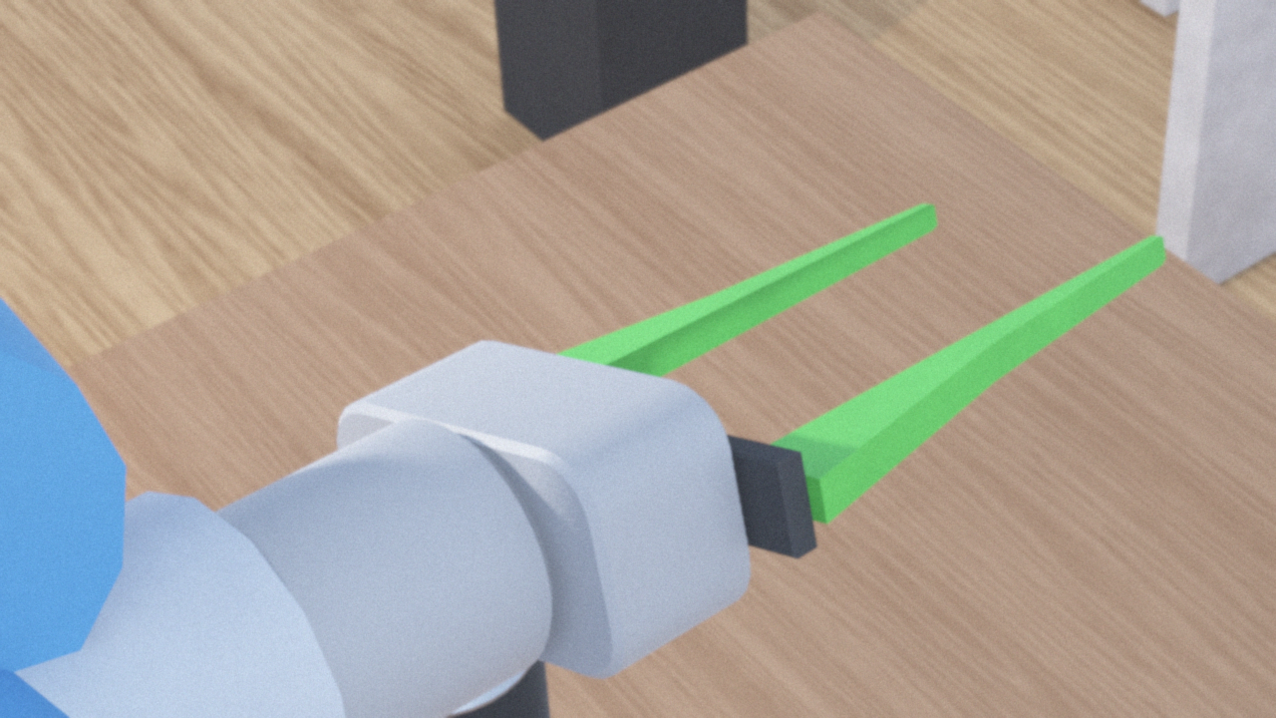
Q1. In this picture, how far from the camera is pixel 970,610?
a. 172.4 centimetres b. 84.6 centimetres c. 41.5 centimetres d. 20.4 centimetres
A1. b.

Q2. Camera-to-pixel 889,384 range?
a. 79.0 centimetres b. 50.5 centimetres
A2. b.

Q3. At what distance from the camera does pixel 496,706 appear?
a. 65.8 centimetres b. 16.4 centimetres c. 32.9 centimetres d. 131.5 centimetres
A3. a.

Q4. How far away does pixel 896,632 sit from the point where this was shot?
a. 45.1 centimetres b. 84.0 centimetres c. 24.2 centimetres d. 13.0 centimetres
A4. b.

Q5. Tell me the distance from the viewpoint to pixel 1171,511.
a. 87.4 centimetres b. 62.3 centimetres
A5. a.

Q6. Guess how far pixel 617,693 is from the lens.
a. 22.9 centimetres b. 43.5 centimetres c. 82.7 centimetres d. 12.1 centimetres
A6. c.

